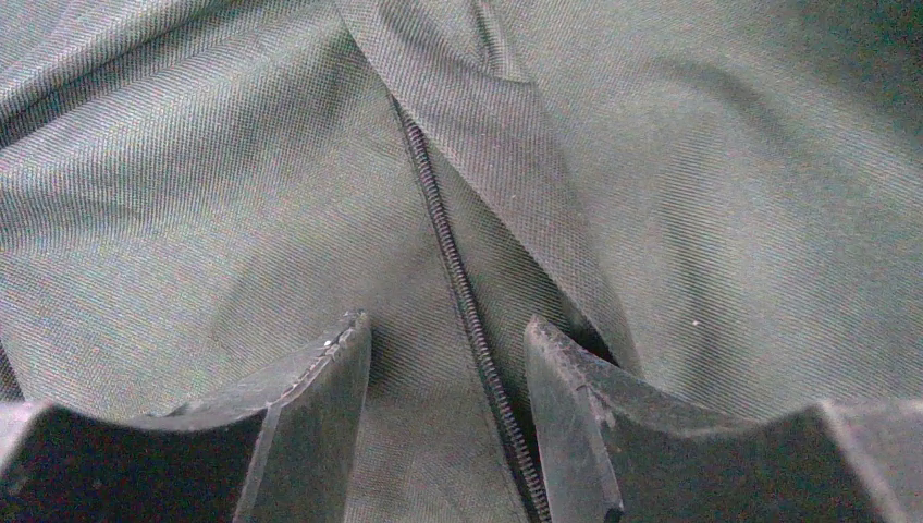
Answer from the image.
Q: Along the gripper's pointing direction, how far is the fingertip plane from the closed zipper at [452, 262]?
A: That'd be 1.6cm.
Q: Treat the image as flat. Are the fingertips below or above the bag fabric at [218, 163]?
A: In the image, the fingertips are below the bag fabric at [218, 163].
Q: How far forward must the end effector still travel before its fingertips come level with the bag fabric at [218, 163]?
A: The bag fabric at [218, 163] is 4.2cm ahead.
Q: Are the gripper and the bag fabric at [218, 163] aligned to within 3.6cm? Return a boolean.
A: False
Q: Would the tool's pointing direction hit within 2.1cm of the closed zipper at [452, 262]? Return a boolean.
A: True
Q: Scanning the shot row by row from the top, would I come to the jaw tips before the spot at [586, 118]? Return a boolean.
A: False.
